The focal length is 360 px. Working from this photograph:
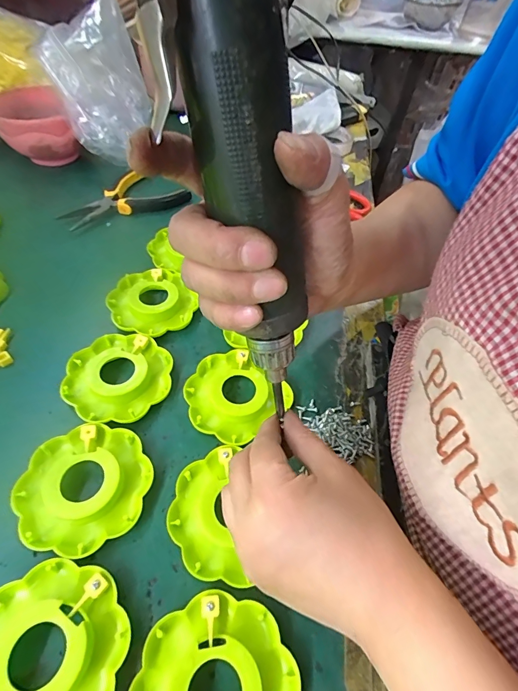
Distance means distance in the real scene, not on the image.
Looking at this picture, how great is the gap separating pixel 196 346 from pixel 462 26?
3.206ft

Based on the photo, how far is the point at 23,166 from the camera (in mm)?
476

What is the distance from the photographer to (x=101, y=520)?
240mm

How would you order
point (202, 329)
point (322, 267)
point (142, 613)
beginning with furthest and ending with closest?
1. point (202, 329)
2. point (142, 613)
3. point (322, 267)

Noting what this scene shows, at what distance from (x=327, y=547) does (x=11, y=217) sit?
18.47 inches

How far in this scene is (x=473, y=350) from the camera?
0.535ft

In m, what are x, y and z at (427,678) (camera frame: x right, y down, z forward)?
(0.066, 0.130, 0.143)

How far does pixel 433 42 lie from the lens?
2.740 ft

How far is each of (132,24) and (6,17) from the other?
18.2 cm

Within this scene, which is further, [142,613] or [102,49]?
[102,49]

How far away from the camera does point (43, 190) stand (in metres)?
0.454

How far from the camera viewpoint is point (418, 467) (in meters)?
0.205

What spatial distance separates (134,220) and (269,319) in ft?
1.111

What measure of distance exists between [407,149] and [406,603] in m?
1.458

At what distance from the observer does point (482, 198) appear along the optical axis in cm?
19.1

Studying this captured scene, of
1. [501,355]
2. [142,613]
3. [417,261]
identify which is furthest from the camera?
[417,261]

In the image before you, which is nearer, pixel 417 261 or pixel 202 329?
pixel 417 261

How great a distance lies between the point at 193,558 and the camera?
0.750ft

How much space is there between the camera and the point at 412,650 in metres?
0.147

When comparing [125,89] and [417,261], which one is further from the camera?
[125,89]

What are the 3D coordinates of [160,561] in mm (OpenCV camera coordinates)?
(-63, 138, 233)

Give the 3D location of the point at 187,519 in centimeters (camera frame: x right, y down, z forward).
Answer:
(-4.8, 11.8, 24.7)

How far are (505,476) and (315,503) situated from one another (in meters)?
0.079
